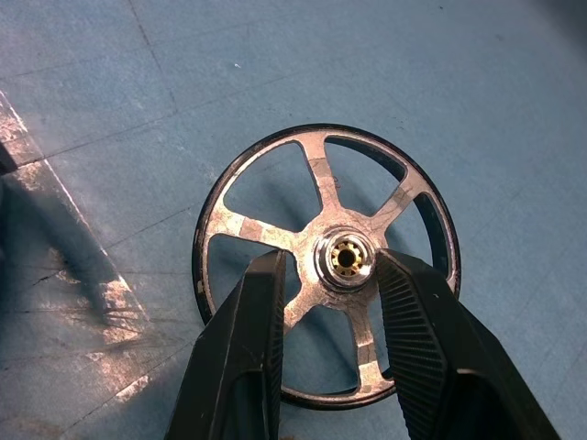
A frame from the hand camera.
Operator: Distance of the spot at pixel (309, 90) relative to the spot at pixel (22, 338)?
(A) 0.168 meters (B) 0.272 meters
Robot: A
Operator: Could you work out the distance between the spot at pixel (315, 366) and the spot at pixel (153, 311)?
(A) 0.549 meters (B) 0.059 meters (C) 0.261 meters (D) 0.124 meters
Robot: B
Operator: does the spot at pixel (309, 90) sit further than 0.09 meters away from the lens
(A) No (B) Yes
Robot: B
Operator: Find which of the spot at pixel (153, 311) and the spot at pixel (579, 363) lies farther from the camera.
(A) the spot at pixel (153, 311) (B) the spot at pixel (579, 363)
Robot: B
